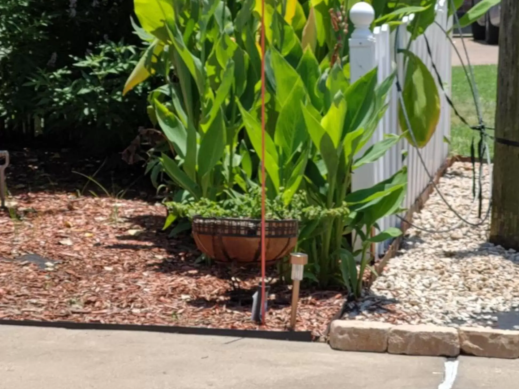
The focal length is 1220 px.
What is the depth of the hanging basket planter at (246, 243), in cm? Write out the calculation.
Edge pixels: (193, 238), (297, 241)
Real span ≈ 39.2 cm
Apparent span = √((297 - 193)² + (241 - 238)²) = 104 px
Distance from the camera = focal length × real span / apparent span = 1220 × 39.2 / 104 = 459.8 cm
